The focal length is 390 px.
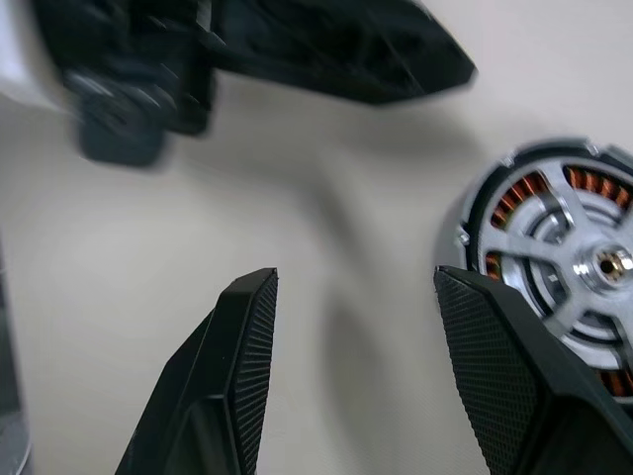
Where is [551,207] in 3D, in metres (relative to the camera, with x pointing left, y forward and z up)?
(-0.085, 0.135, 0.011)

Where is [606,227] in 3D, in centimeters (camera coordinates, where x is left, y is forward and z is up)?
(-10.5, 13.6, 0.4)

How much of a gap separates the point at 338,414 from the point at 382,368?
2.1cm

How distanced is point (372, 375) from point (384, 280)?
36 millimetres

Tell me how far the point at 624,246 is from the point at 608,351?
3.6cm

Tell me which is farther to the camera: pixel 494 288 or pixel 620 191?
pixel 620 191

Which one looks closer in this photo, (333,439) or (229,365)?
(229,365)

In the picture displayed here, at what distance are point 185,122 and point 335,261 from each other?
0.255ft

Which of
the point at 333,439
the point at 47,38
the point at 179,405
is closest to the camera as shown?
the point at 179,405

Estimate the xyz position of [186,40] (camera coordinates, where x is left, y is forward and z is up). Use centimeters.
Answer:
(2.9, 9.0, 4.6)

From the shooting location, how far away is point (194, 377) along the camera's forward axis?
6.2 cm

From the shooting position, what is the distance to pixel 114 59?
0.284ft

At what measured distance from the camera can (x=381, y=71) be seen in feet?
0.32

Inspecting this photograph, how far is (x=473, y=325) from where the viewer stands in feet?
0.26

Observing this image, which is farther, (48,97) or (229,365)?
(48,97)

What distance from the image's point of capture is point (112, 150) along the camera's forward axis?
10.1 centimetres

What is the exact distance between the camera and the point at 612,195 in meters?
0.14

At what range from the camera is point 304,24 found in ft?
0.30

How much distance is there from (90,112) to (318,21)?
6.0 centimetres

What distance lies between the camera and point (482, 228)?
133 millimetres

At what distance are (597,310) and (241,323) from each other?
118 mm

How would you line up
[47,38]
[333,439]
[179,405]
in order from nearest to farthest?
[179,405] < [47,38] < [333,439]

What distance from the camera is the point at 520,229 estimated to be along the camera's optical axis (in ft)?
0.44
